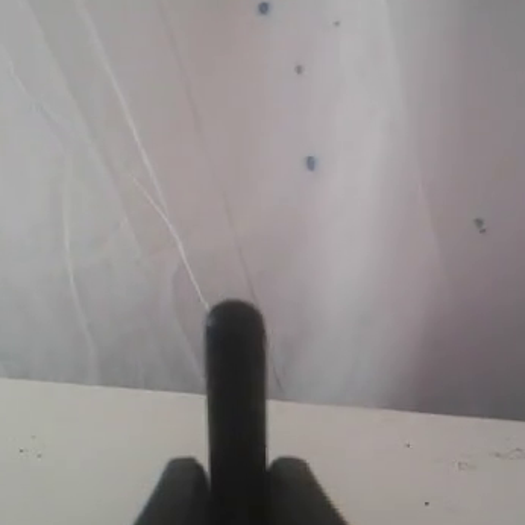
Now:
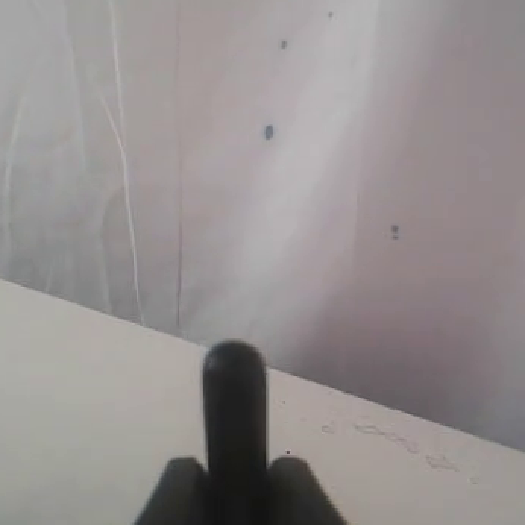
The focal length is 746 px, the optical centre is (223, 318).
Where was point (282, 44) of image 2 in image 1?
[298, 70]
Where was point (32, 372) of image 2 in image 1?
[135, 478]
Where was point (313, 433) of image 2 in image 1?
[449, 475]
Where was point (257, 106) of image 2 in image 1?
[291, 140]
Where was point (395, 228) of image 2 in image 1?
[479, 222]
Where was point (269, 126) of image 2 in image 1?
[309, 157]
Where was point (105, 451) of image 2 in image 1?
out of view
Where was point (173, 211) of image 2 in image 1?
[238, 270]
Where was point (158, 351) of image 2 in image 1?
hidden
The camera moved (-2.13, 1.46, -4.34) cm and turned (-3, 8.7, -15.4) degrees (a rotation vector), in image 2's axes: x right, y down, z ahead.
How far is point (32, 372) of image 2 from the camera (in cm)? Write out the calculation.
In image 1: (135, 478)
Lens distortion: small
Corrected for the turn = (135, 478) rotated by (3, -8.7, 15.4) degrees = (-16, 398)
Parallax in x = -16 - 32 = -48 px
Pixels from centre = -16 - 223 = -239 px
Depth = (focal length * move right - pixels from centre * move ahead) / parallax = (746 * (-2.13) - (-239) * (-4.34)) / (-48) = (-1588.98 - 1037.26) / (-48) = -2626.24 / (-48) = 54.7 cm
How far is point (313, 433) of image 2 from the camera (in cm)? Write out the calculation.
In image 1: (449, 475)
Lens distortion: small
Corrected for the turn = (449, 475) rotated by (3, -8.7, 15.4) degrees = (287, 468)
Parallax in y = 468 - 433 = 35 px
Pixels from centre = 468 - 318 = 150 px
Depth = (focal length * move down - pixels from centre * move ahead) / parallax = (746 * 1.46 - 150 * (-4.34)) / 35 = (1089.16 - (-651)) / 35 = 1740.16 / 35 = 49.7 cm
